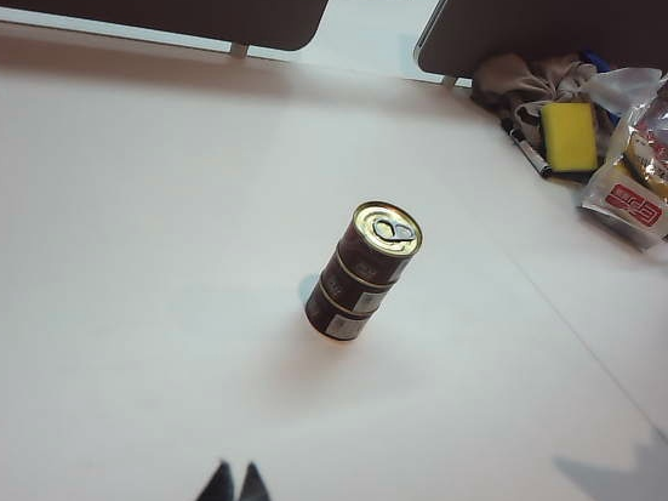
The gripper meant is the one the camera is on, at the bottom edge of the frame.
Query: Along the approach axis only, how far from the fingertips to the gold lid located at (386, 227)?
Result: 29.8 cm
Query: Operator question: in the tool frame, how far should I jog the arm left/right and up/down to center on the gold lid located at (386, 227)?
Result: Right: 7.6 cm; down: 9.0 cm
